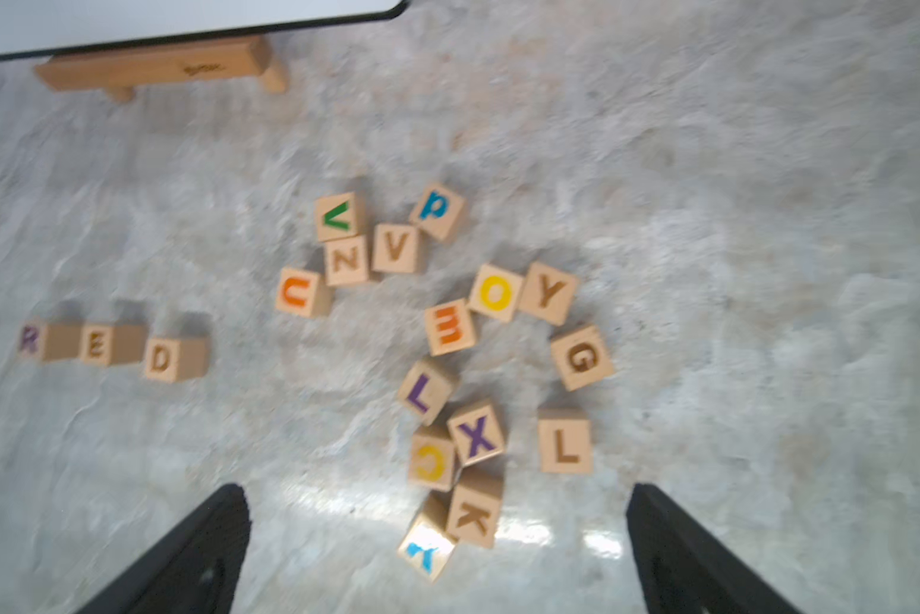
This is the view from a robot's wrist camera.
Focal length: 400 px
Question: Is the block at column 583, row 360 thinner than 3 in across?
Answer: Yes

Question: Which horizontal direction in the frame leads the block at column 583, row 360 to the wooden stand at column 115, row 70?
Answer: Left

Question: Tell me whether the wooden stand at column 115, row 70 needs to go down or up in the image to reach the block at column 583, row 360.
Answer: Down

